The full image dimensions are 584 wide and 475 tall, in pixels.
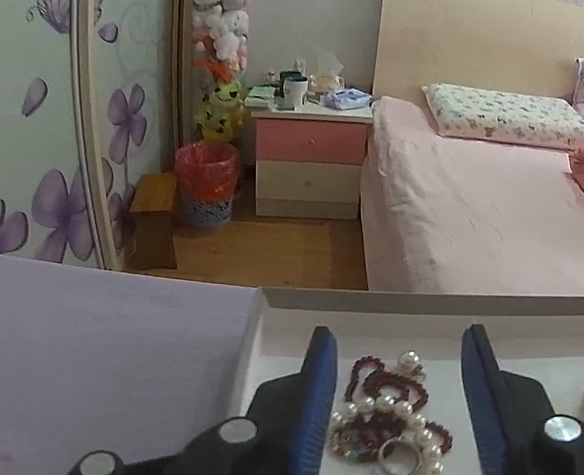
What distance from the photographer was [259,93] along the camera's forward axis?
185.8 cm

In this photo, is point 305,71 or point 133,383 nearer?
point 133,383

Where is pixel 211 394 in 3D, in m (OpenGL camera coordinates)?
(-0.048, -0.086, -0.254)

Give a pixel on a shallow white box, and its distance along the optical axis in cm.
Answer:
(479, 301), 28.1 cm

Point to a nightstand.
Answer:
(309, 161)

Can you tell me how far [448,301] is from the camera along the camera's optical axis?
0.28 metres

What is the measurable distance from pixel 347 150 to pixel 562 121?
33.79 inches

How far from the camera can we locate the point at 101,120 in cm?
140.3

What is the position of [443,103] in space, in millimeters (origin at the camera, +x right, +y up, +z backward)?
(556, 507, -1679)

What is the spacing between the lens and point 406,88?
76.72 inches

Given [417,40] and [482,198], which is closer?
[482,198]

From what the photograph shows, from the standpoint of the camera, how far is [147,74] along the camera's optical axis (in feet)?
5.69

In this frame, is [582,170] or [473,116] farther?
[473,116]

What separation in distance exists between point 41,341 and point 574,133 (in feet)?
5.89

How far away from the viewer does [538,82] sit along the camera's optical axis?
6.102ft

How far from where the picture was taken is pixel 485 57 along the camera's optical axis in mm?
1845

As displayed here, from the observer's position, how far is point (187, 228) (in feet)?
6.23

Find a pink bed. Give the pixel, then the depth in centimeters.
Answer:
(557, 215), 112.1 centimeters

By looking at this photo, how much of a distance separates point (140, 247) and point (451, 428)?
1.54 meters

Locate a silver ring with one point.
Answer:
(399, 459)

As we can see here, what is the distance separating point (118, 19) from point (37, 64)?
458mm
